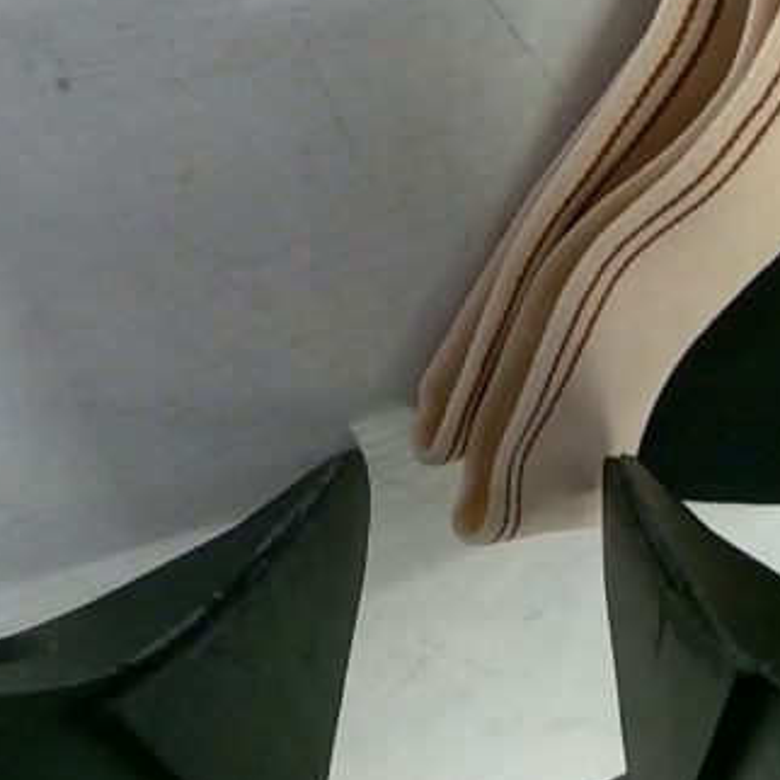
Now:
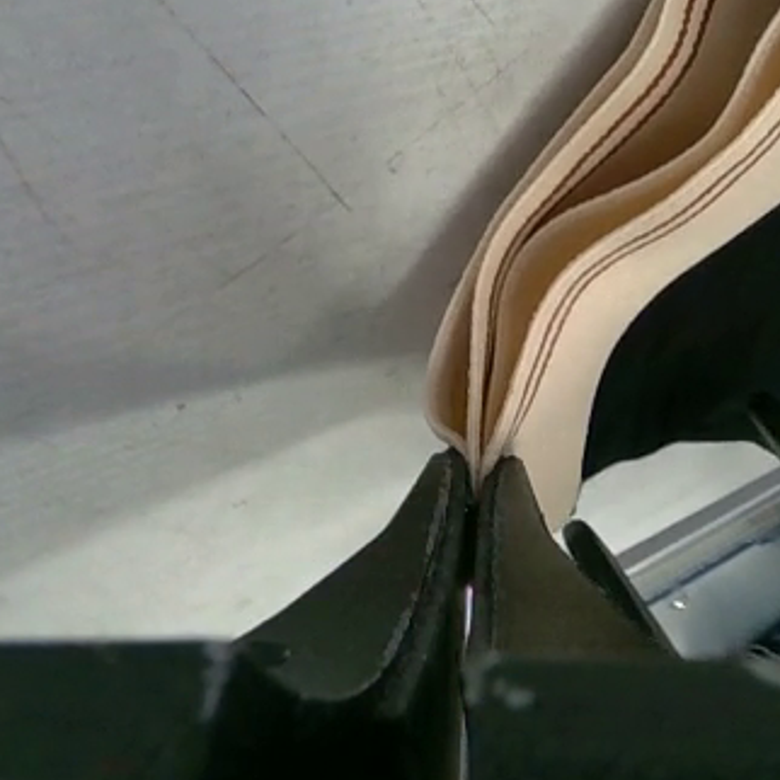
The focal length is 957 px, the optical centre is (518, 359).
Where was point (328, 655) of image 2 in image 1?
on the gripper
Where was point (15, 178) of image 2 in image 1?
[331, 114]
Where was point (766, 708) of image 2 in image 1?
on the gripper
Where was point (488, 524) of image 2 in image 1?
on the gripper
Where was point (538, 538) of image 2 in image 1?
on the gripper
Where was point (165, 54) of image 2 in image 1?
out of view
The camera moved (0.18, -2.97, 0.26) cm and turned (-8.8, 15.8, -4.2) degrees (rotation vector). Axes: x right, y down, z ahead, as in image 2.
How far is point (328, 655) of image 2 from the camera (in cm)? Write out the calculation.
Match in image 1: it moves with the camera, so can't triangulate
Estimated depth ~ 7.2 cm
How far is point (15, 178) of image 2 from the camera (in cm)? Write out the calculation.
Match in image 1: (331, 114)
Lens distortion: small
With the camera's turn undone = (331, 114) rotated by (8.8, -15.8, 4.2) degrees = (41, -112)
Parallax in y = -112 - 178 = -290 px
Pixels from centre = -112 - 359 = -471 px
Depth = (focal length * move down - pixels from centre * move ahead) / parallax = (957 * (-2.97) - (-471) * 0.26) / (-290) = (-2842.29 - (-122.46)) / (-290) = -2719.83 / (-290) = 9.4 cm
